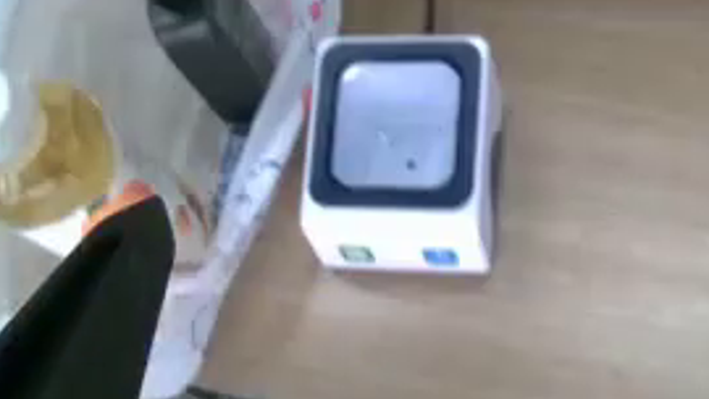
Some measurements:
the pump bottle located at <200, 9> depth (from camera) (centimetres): 46
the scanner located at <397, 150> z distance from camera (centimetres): 44
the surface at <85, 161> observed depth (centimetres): 39
